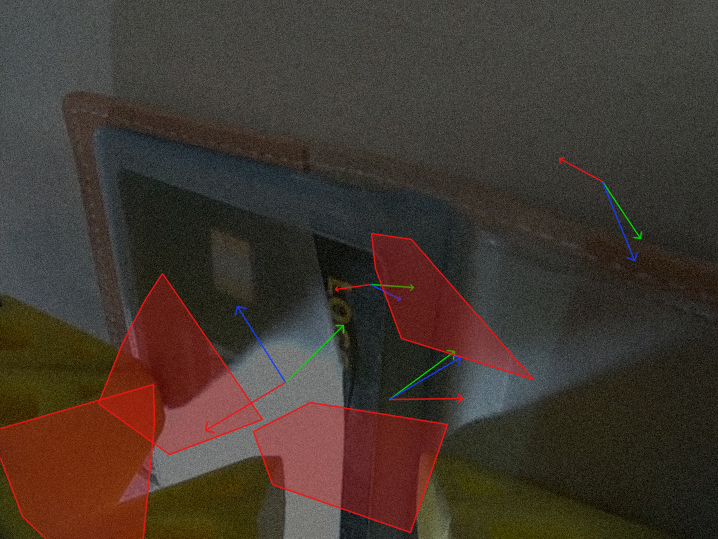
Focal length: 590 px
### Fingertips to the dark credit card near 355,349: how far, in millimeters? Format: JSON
{"value_mm": 25}

